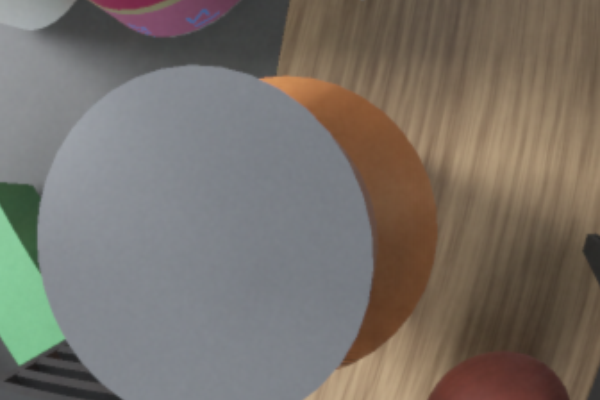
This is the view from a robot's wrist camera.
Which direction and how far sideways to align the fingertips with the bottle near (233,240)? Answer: Seen from the wrist camera, the bottle near (233,240) is offset from the fingertips by 30 mm left.
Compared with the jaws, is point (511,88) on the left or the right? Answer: For alignment with point (511,88), the direction of travel is right.
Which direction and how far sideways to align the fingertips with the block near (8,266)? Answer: Taken left-right from the claw, the block near (8,266) is located 128 mm left.
